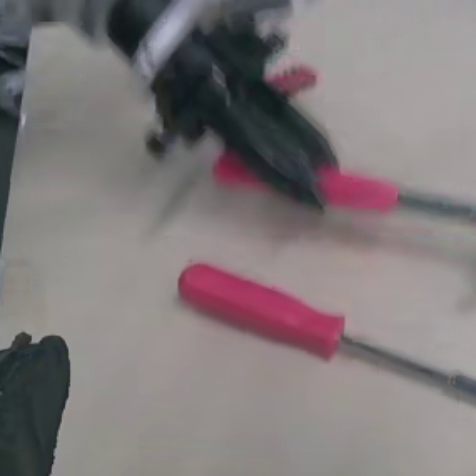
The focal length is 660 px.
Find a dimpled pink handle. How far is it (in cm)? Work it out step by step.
Pixel: (266, 311)
Edge pixels: (179, 279), (340, 338)
Size in pixels = sqrt((340 - 179)**2 + (338 - 279)**2) = 171 px
Physical size ~ 8.5 cm
Distance = focal length * physical size / size in pixels = 660 * 8.5 / 171 = 32.8 cm
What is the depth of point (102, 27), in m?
0.32
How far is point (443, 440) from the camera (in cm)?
27.2
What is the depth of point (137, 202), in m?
0.40
